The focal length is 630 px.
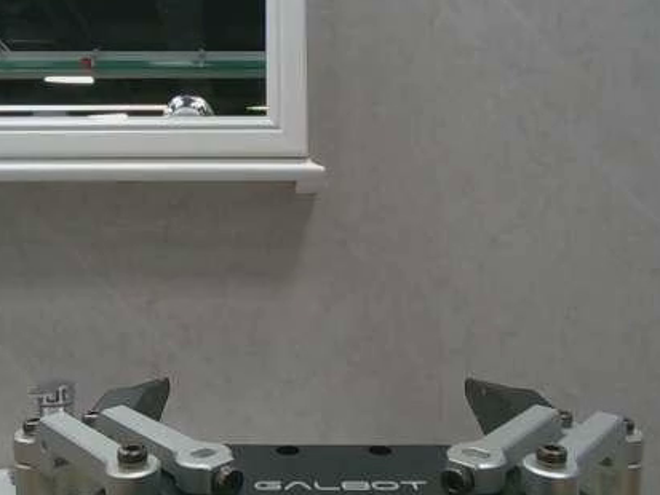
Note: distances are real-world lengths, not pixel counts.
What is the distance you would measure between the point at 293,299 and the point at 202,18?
1.252 ft

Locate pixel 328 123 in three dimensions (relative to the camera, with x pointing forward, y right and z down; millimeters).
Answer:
(872, -4, -173)

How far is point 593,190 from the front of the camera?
0.908m

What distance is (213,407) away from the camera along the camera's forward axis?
82.3 centimetres

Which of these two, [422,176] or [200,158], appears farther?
[422,176]

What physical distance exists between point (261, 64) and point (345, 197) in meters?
0.214

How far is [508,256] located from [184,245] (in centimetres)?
44.9

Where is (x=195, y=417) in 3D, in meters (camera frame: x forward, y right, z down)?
(0.820, -0.180, 0.228)

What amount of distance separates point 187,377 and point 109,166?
0.298 meters

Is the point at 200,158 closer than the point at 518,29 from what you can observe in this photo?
Yes

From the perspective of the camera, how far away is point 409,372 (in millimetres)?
857

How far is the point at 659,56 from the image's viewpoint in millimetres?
933

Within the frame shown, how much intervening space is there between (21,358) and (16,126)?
1.010 ft

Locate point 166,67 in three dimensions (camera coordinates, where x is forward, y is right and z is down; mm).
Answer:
(756, -202, -222)

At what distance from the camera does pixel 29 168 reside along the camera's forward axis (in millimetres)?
701

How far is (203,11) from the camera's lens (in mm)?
764

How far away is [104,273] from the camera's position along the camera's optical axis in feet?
2.689

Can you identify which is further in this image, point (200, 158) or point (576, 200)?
point (576, 200)

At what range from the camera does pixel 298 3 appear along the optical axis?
2.499 ft

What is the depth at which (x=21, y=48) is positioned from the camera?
73.5 centimetres

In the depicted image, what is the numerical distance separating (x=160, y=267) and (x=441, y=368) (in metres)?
0.407
